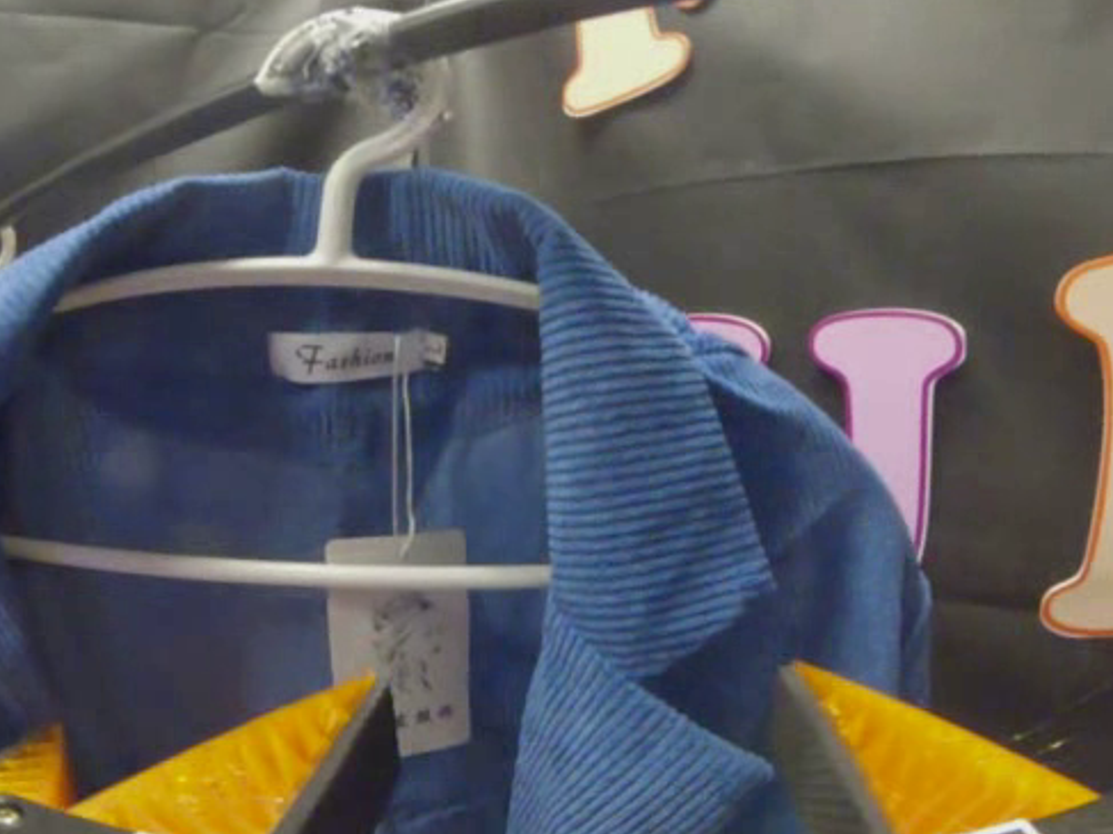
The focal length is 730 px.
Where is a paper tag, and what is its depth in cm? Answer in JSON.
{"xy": [316, 357], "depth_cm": 18.8}
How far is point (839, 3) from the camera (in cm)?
53.6
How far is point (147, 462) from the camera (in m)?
0.17
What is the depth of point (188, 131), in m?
0.23
